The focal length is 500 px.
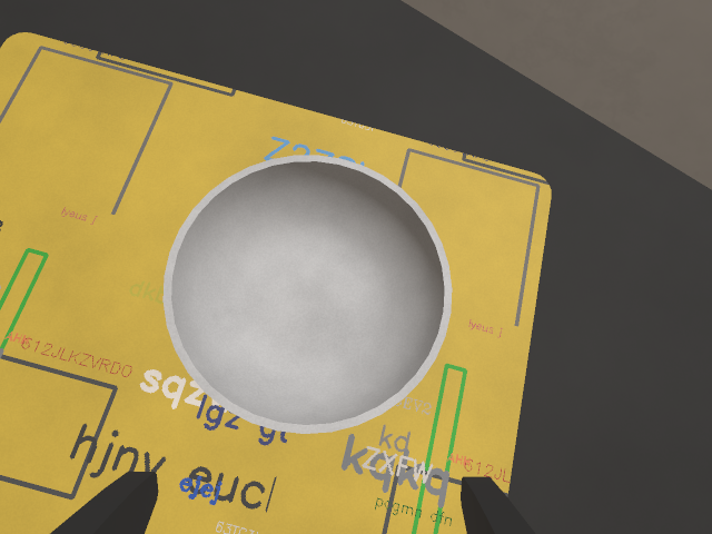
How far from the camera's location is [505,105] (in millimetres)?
266

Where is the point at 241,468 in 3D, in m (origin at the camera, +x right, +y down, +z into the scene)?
(-0.046, 0.081, 0.200)

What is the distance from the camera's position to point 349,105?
0.840 feet

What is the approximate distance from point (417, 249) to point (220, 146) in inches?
4.28

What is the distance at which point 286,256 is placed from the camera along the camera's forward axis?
0.735ft

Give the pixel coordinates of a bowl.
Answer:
(307, 294)

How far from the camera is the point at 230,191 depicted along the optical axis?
0.203 metres

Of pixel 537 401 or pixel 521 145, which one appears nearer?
pixel 537 401

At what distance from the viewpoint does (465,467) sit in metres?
0.209

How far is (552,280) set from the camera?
23.9cm

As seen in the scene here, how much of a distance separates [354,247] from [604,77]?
569 millimetres

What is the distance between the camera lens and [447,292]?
0.196 metres

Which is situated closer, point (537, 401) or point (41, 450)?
point (41, 450)

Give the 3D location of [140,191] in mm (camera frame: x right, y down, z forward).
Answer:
(-99, -35, 230)

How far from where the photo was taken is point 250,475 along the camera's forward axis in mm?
200

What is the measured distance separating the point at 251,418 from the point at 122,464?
0.210 feet

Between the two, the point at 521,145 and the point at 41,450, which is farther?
the point at 521,145

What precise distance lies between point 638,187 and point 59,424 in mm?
288
